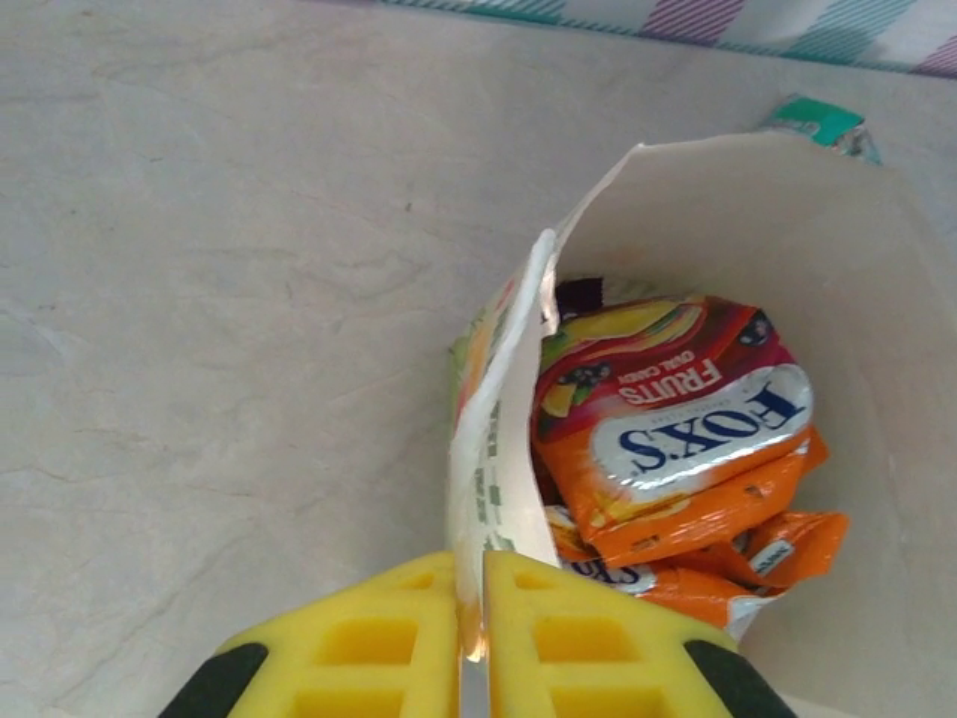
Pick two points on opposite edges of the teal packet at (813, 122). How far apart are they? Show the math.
Physical span ≈ 9.1 cm
Endpoints: (775, 110), (872, 141)
Span in pixels = sqrt((872 - 775)^2 + (141 - 110)^2) = 102 px
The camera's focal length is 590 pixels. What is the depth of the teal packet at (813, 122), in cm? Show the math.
Depth = focal length * physical span / span in pixels = 590 * 9.1 / 102 = 52.6 cm
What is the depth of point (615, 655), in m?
0.069
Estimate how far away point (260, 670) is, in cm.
5.8
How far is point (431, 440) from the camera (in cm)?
41.2
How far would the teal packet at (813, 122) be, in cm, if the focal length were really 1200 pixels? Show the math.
Depth = focal length * physical span / span in pixels = 1200 * 9.1 / 102 = 107.1 cm
